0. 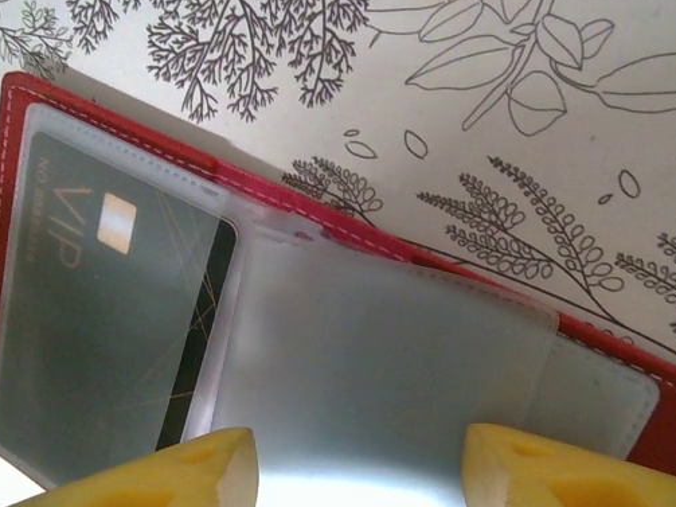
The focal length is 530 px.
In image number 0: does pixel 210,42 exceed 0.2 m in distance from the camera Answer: No.
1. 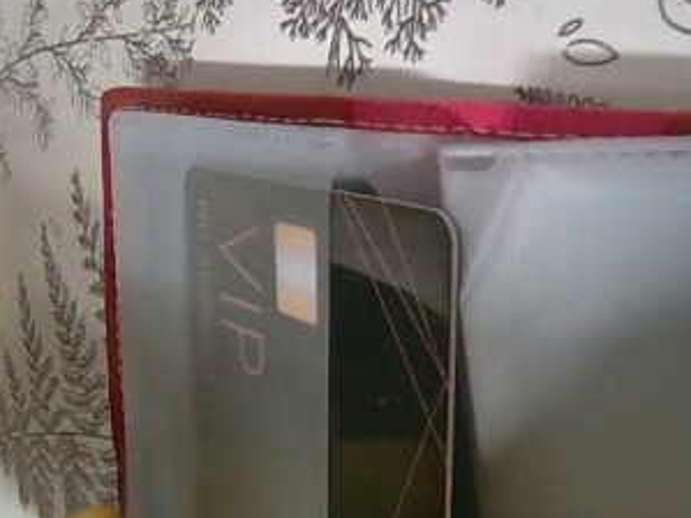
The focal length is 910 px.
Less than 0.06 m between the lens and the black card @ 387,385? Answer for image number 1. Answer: No.
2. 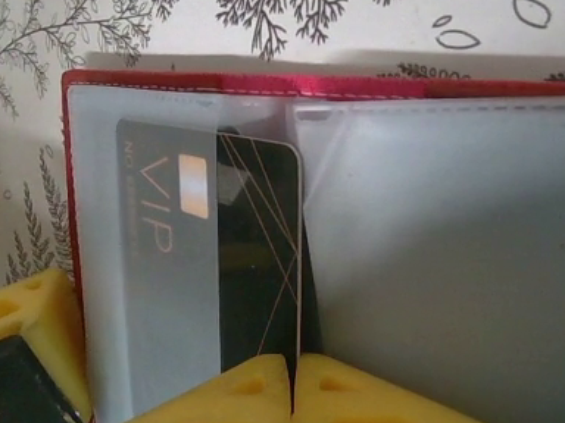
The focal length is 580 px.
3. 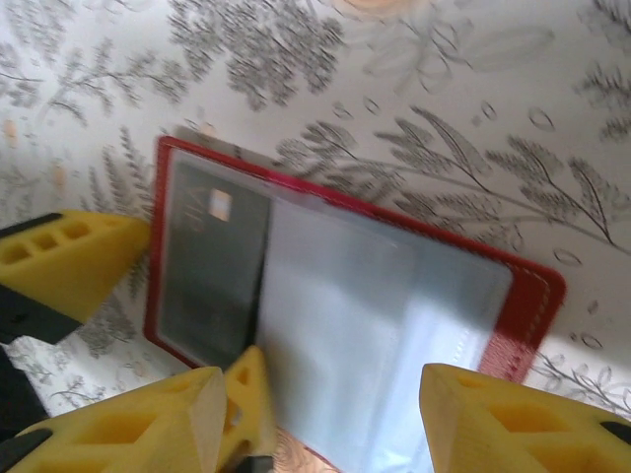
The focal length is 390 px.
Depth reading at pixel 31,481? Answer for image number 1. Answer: Approx. 0.208 m.
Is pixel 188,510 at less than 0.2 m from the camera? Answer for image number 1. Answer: Yes.
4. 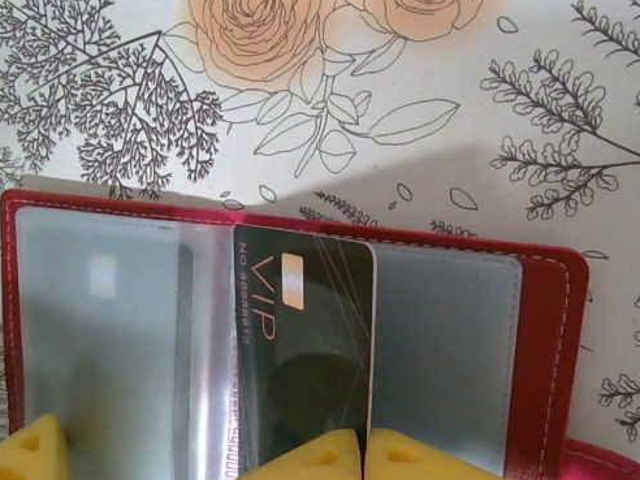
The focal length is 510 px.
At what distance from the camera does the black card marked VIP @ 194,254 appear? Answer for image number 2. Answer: Approx. 0.115 m.
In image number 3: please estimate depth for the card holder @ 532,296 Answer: Approx. 0.105 m.
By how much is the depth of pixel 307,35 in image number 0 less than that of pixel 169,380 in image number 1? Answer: 0.041 m.
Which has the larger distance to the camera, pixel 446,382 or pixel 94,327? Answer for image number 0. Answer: Pixel 94,327.
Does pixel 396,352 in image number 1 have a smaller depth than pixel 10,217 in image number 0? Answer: Yes.
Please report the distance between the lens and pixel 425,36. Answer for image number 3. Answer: Approx. 0.109 m.
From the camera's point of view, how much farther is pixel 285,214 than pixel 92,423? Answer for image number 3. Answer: Approx. 0.073 m.
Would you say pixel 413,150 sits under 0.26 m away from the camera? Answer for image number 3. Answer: Yes.
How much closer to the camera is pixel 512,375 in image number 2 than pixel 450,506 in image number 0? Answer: 0.021 m.
